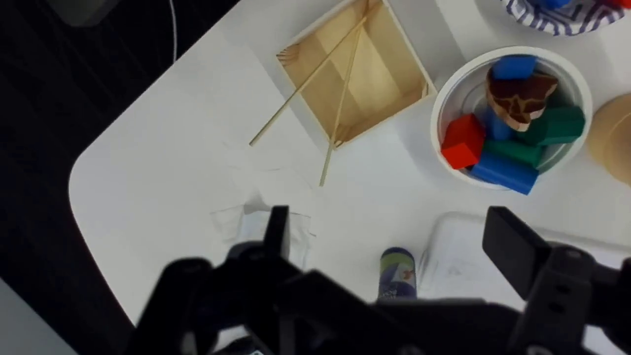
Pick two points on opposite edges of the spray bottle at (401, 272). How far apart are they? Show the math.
True size ≈ 4.9 cm
Edge pixels: (379, 273), (415, 272)
Apparent size = √((415 − 379)² + (273 − 272)²) = 36 px
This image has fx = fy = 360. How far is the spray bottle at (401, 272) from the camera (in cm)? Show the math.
Distance = focal length × true size / apparent size = 360 × 4.9 / 36 = 49.0 cm
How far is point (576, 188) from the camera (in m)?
0.447
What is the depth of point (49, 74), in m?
1.453
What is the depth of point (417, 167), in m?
0.479
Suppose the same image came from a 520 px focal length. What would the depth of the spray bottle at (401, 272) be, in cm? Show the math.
Distance = focal length × true size / apparent size = 520 × 4.9 / 36 = 70.8 cm
